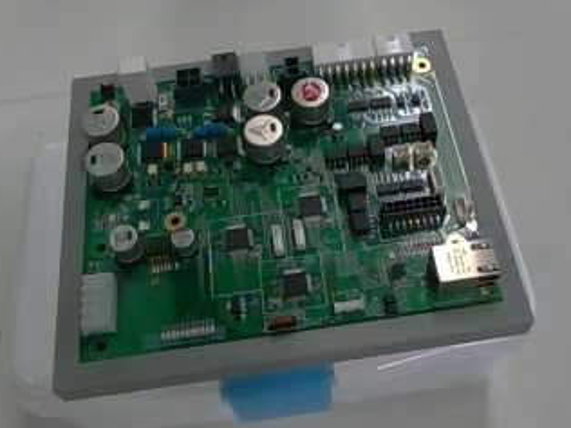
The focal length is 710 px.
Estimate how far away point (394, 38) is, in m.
0.350
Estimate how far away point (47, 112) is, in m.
0.540
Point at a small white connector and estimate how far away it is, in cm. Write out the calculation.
Pixel: (98, 307)
Opposite edges: (98, 273), (98, 333)
Size in pixels = 333 - 273 = 60 px
True size ~ 2.4 cm
Distance from the camera = focal length * true size / size in pixels = 710 * 2.4 / 60 = 28.4 cm
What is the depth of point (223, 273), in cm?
29.7
